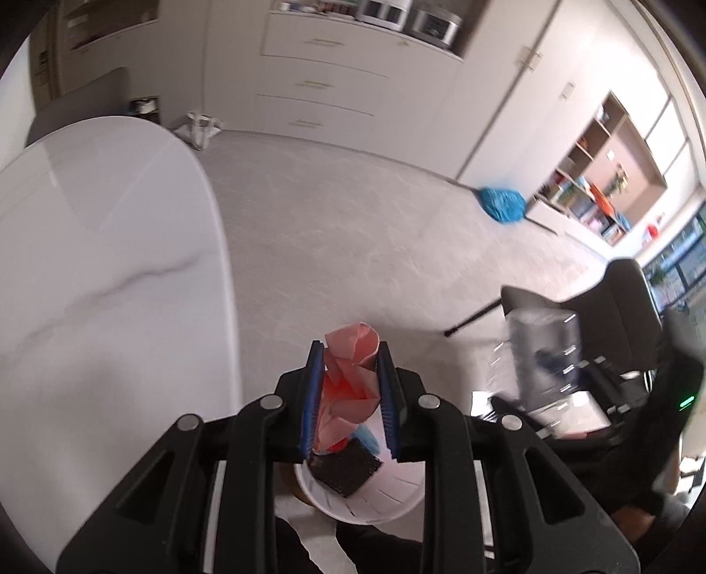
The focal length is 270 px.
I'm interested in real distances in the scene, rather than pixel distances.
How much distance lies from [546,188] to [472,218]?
1060mm

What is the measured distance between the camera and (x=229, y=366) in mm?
197

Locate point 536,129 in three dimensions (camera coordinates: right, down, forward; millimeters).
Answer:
(1366, -1147, 1349)

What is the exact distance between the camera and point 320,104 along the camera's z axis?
143.1 cm

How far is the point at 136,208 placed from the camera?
0.809 feet

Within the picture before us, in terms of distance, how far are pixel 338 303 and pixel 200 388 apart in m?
0.935

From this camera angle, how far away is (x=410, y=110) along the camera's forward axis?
1436 millimetres

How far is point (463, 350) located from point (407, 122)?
1436mm

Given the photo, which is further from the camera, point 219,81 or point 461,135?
point 461,135

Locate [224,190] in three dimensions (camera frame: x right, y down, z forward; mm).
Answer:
(-663, -527, 1282)

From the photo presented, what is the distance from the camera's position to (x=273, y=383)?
875 millimetres

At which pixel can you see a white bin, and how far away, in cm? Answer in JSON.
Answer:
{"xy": [388, 499], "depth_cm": 39.9}

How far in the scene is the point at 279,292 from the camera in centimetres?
106.3

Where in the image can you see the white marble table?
[88,247]

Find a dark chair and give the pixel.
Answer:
[618, 309]

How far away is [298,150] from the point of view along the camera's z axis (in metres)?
1.620

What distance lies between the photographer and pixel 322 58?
1155 millimetres

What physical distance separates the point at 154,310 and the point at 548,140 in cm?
235.7

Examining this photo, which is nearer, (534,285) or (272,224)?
(272,224)

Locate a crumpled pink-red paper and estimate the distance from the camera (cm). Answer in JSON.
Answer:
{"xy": [351, 380], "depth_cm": 11.7}
